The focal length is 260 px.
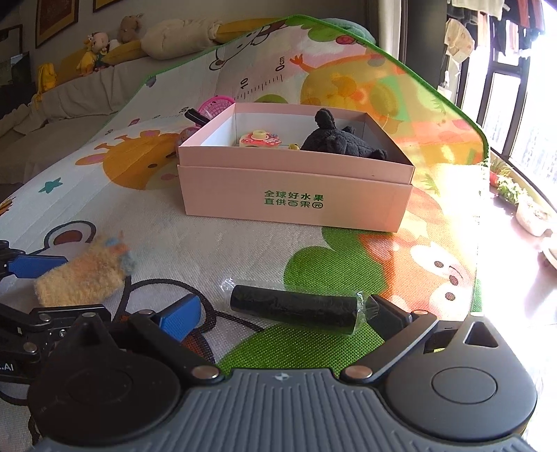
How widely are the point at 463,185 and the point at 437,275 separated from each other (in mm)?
177

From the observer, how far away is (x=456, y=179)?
0.291 meters

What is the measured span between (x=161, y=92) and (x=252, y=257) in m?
0.786

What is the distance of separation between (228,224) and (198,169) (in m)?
0.056

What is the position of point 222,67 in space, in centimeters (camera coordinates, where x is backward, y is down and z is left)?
(-61.7, -47.7, 16.8)

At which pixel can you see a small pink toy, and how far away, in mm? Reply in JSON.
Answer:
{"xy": [259, 138], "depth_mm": 343}

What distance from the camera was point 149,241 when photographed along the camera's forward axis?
8.14 inches

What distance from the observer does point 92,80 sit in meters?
1.060

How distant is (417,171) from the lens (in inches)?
12.54

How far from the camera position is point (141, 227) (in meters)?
0.220

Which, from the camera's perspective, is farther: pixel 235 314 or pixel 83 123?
pixel 83 123

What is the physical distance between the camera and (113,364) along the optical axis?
5.1cm

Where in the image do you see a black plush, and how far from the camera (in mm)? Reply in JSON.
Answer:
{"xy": [337, 138], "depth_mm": 200}

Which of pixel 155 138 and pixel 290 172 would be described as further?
pixel 155 138

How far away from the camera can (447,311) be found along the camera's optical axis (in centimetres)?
15.9

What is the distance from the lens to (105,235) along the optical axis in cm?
20.8

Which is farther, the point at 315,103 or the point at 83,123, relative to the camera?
the point at 83,123

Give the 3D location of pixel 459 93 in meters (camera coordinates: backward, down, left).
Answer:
(-2.496, -1.907, -2.398)

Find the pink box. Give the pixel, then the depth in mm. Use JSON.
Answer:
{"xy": [292, 194], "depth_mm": 210}

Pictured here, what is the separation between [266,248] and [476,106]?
350.6 cm
